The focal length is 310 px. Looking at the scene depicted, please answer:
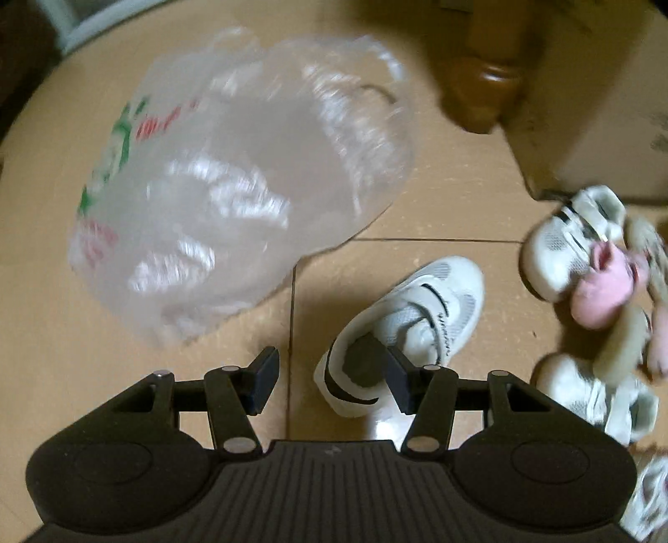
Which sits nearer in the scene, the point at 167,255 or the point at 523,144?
the point at 167,255

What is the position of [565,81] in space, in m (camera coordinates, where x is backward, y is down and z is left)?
(-0.194, -0.192, -0.230)

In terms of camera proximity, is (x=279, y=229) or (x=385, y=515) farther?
(x=279, y=229)

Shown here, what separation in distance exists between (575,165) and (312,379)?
0.326m

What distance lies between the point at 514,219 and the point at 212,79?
329 mm

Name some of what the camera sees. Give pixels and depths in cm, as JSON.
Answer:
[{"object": "sneaker", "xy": [418, 318], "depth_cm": 19.5}, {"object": "plastic bag", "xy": [234, 180], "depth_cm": 20.2}]

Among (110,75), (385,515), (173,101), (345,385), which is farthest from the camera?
(110,75)

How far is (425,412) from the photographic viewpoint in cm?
7.2

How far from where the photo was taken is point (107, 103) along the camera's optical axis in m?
0.433

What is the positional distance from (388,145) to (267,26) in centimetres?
46.2

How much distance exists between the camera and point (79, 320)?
288 millimetres

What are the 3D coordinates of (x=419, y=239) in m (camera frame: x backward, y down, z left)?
(-0.291, -0.036, -0.084)

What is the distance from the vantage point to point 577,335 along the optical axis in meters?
0.247

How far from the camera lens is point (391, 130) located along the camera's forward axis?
25.4 cm

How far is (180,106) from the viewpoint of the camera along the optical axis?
226 mm

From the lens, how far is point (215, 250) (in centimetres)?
20.2

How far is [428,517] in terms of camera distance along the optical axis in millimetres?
41

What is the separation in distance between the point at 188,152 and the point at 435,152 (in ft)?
0.855
